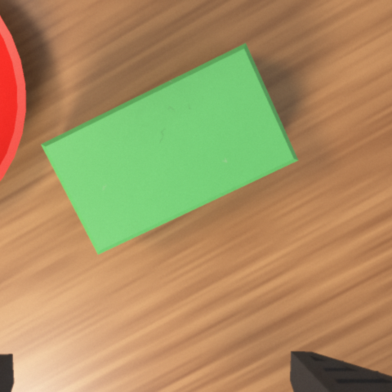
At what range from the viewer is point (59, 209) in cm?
23.5

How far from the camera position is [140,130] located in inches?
7.53

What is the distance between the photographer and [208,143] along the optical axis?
0.633 ft

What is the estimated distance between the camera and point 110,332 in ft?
0.803

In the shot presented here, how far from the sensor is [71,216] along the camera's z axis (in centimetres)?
23.6

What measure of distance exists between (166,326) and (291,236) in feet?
0.205

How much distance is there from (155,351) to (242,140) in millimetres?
103

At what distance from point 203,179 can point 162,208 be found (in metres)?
0.017

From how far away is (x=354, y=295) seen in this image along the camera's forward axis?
9.72 inches

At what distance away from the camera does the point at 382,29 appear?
0.229 m

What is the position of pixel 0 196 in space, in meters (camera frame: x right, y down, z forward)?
(-0.077, 0.000, 0.233)

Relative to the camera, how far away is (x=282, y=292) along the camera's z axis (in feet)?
0.805

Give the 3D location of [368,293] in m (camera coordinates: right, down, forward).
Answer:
(0.070, 0.040, 0.247)

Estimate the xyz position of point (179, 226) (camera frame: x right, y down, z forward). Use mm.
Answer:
(-7, 12, 239)

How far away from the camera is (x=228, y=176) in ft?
0.640
